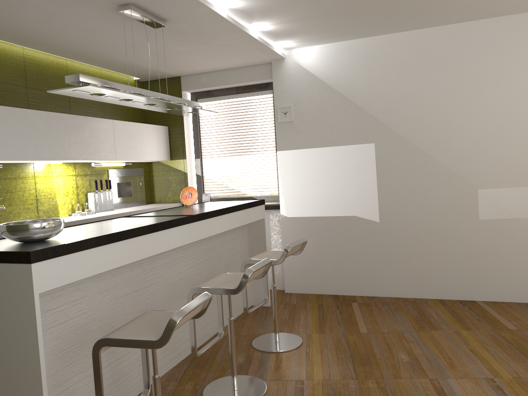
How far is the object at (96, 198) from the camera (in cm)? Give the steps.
Endpoints: (95, 179), (96, 212)
Actual size ≈ 34.6 cm
Apparent size = √((96 − 95)² + (212 − 179)²) = 33 px
Focal length ≈ 460 px
Distance = focal length × actual size ÷ apparent size = 460 × 34.6 ÷ 33 = 482.3 cm
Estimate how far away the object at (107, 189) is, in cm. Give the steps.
Endpoints: (106, 179), (108, 201)
Actual size ≈ 23.9 cm
Apparent size = √((108 − 106)² + (201 − 179)²) = 22 px
Distance = focal length × actual size ÷ apparent size = 460 × 23.9 ÷ 22 = 499.7 cm
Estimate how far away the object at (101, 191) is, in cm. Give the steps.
Endpoints: (100, 179), (102, 203)
Actual size ≈ 25.5 cm
Apparent size = √((102 − 100)² + (203 − 179)²) = 24 px
Distance = focal length × actual size ÷ apparent size = 460 × 25.5 ÷ 24 = 488.8 cm
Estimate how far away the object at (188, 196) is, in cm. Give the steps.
Endpoints: (188, 186), (188, 205)
Actual size ≈ 18.2 cm
Apparent size = 205 − 186 = 19 px
Distance = focal length × actual size ÷ apparent size = 460 × 18.2 ÷ 19 = 440.6 cm
